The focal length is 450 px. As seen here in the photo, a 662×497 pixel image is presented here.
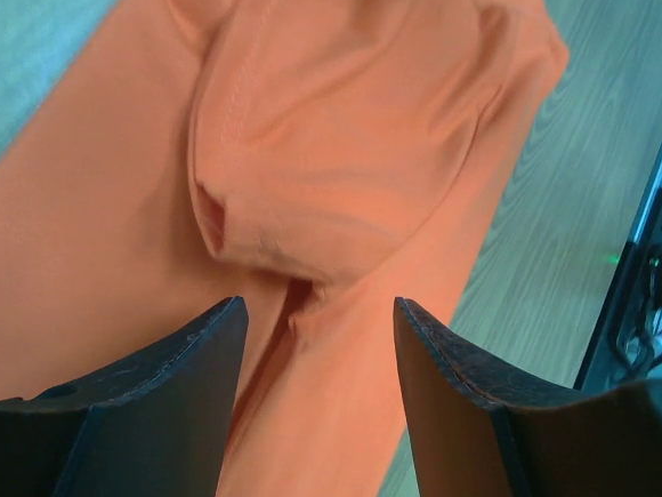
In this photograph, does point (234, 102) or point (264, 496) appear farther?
point (264, 496)

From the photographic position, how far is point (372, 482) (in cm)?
22.9

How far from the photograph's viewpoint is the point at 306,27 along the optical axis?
187mm

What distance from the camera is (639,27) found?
421mm

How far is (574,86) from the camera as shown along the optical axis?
34.8 cm

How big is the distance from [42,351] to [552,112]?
346 mm

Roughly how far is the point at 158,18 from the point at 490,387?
0.16 meters

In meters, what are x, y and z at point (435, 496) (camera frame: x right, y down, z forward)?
(0.021, 0.050, 0.089)

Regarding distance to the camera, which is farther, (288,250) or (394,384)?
(394,384)

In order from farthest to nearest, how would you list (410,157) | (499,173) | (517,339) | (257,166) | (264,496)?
(517,339) > (499,173) > (410,157) > (264,496) > (257,166)

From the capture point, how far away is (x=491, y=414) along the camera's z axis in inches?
2.23

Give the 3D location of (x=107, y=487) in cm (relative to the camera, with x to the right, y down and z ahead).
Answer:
(-3.2, 3.4, 6.3)

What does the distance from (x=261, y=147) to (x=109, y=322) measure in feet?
0.28

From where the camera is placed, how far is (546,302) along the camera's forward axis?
1.111 ft

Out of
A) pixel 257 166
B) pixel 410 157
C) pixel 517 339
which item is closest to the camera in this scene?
pixel 257 166

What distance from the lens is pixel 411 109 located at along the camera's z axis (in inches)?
9.00

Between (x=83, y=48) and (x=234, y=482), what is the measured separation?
17.2 cm

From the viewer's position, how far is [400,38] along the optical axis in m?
0.22

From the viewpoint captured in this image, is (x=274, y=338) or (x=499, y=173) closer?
(x=274, y=338)

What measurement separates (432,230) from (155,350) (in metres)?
0.17

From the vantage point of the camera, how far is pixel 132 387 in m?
0.08

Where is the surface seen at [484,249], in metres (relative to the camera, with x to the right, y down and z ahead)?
(0.099, 0.001, 0.286)

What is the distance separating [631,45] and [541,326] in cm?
28.6
